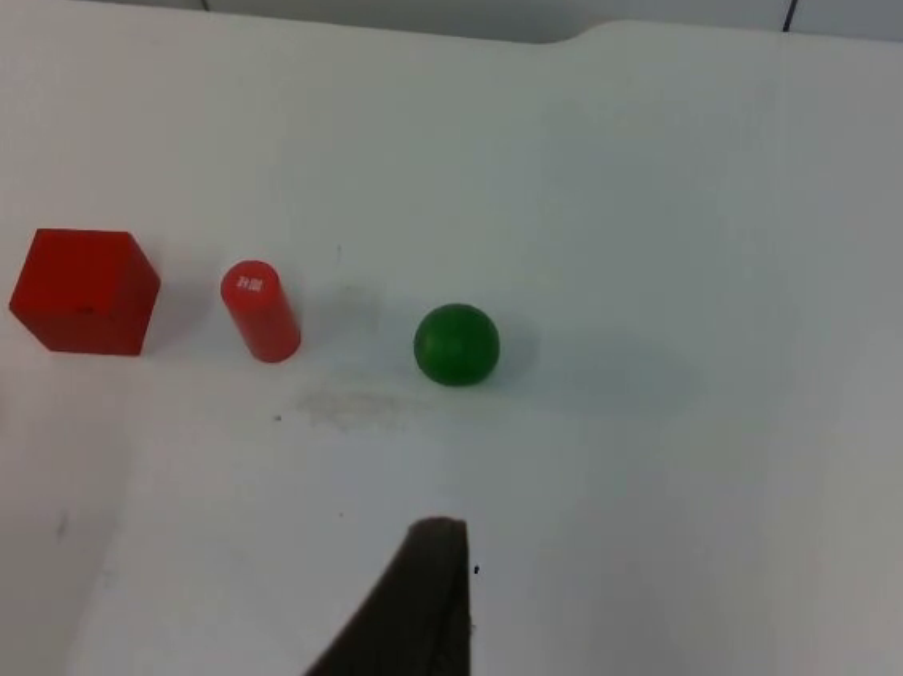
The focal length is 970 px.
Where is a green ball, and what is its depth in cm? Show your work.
Location: (456, 345)
Opposite edges: (413, 345), (499, 345)
Apparent size = 499 - 413 = 86 px
Physical size ≈ 4.4 cm
Depth = focal length × physical size / apparent size = 970 × 4.4 / 86 = 49.6 cm
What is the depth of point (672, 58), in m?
0.640
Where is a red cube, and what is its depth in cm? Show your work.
Location: (85, 291)
Opposite edges: (81, 351), (88, 230)
Apparent size = √((88 - 81)² + (351 - 230)²) = 121 px
Physical size ≈ 6.6 cm
Depth = focal length × physical size / apparent size = 970 × 6.6 / 121 = 52.9 cm
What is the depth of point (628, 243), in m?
0.567
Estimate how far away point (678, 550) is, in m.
0.474
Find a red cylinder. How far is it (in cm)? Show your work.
Location: (259, 310)
Opposite edges: (235, 324), (287, 298)
Apparent size = √((287 - 235)² + (324 - 298)²) = 58 px
Physical size ≈ 2.8 cm
Depth = focal length × physical size / apparent size = 970 × 2.8 / 58 = 46.8 cm
